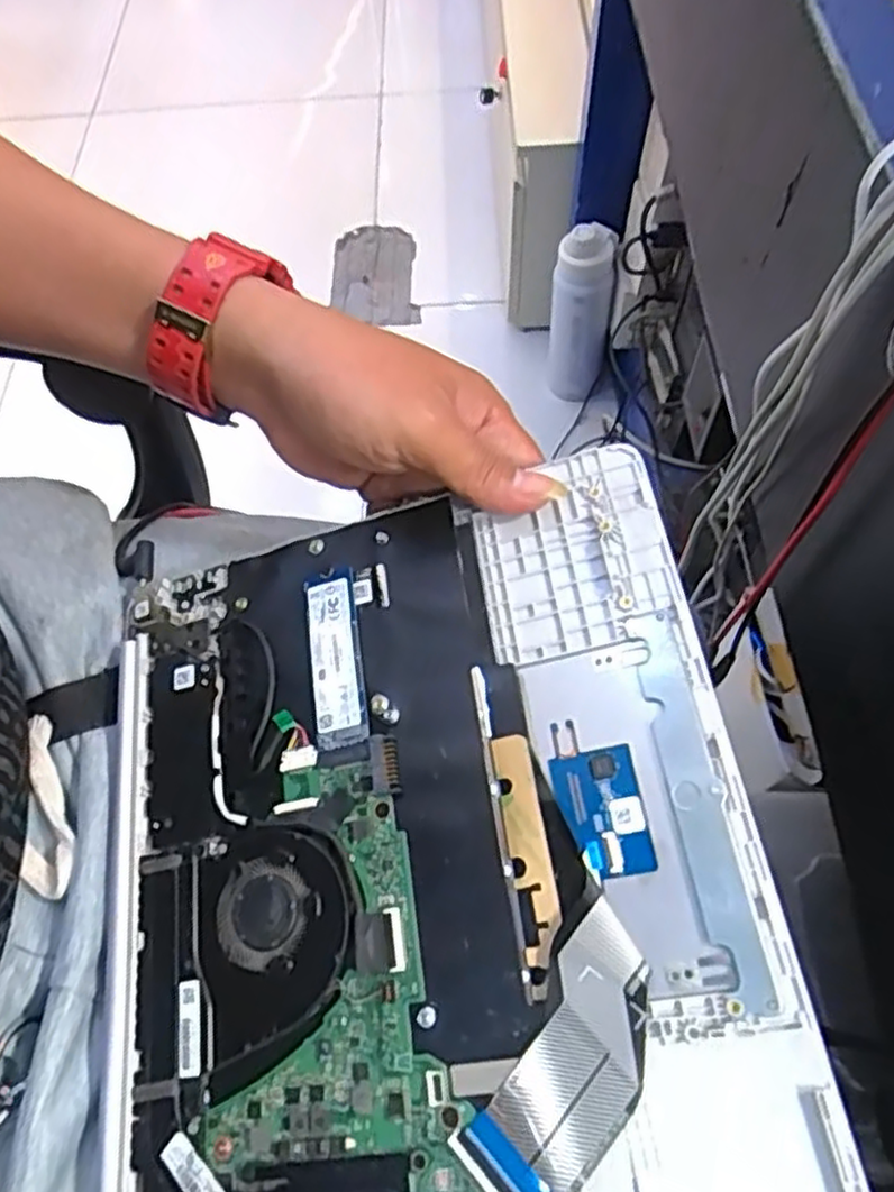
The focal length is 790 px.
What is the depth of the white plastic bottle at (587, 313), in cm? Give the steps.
Opposite edges: (588, 222), (577, 403)
True size ≈ 25.0 cm
Size in the image = √((588 - 577)² + (403 - 222)²) = 181 px
Depth = focal length × true size / size in the image = 790 × 25.0 / 181 = 109.1 cm
